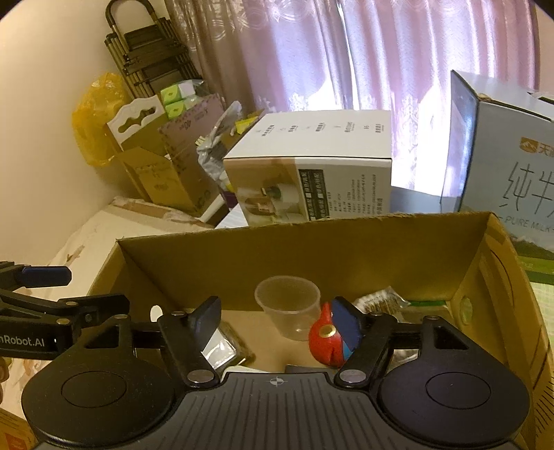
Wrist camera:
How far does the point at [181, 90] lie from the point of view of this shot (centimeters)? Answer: 93 centimeters.
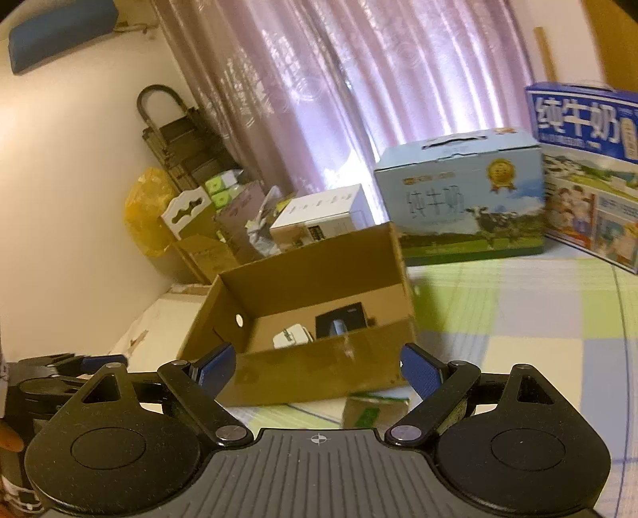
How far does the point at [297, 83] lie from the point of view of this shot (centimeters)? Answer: 128 centimeters.
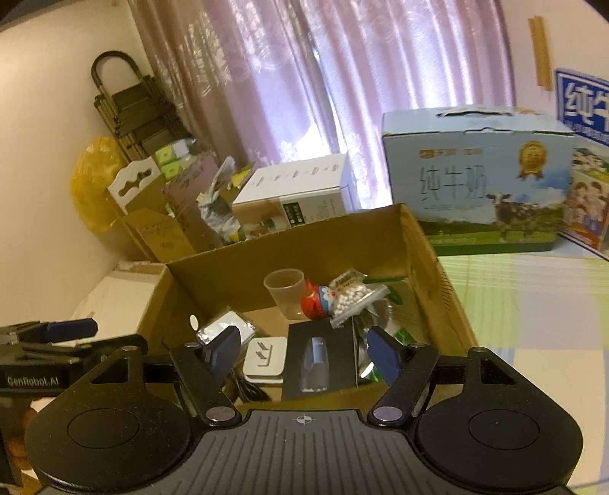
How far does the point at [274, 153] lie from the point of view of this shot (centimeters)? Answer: 146 centimeters.
